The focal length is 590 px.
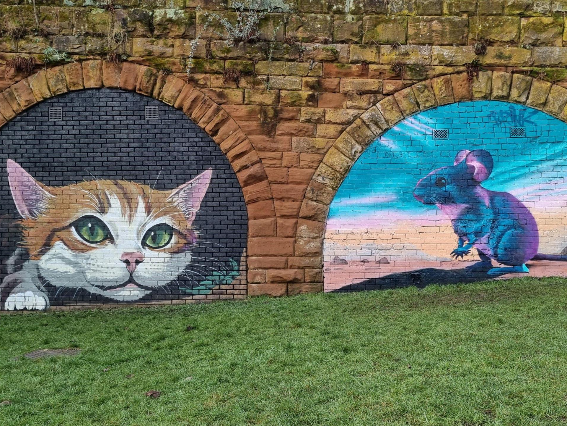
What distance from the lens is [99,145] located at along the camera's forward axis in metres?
9.01

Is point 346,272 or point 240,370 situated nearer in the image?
point 240,370

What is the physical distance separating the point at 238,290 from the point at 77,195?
9.25 feet

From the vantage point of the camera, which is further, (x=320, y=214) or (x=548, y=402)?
(x=320, y=214)

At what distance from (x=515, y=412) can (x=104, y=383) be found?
3.46 m

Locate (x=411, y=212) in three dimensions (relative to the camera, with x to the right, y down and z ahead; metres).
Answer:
(1.93, -0.01, 8.92)

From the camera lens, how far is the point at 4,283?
8.97 metres

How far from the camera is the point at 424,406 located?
4.26 metres

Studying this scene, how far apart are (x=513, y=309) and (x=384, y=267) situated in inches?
86.4

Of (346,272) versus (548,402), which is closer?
(548,402)

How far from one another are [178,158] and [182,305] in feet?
7.23

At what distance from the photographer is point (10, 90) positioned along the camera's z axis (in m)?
8.86

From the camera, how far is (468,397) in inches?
171

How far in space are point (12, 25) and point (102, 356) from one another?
212 inches

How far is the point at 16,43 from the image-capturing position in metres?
8.84

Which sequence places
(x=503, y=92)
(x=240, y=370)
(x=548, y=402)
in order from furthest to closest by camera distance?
(x=503, y=92) > (x=240, y=370) > (x=548, y=402)

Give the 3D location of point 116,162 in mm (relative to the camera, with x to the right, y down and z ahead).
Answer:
(-2515, -754, 8999)

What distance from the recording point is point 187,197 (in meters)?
9.00

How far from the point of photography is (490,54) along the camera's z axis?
8.86 m

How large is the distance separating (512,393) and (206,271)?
5.45m

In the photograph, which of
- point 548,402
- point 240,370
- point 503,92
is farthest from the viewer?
point 503,92

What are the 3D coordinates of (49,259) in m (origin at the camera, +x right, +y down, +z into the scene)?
(-3.51, 0.70, 8.97)

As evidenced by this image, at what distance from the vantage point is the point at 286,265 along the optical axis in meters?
8.90
